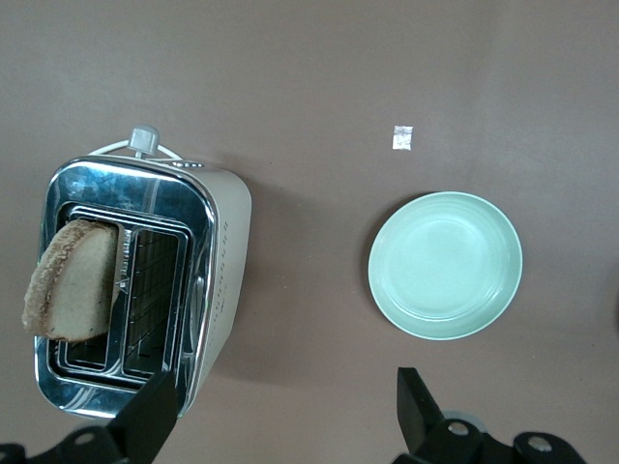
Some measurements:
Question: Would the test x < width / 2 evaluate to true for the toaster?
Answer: yes

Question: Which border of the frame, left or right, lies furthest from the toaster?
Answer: right

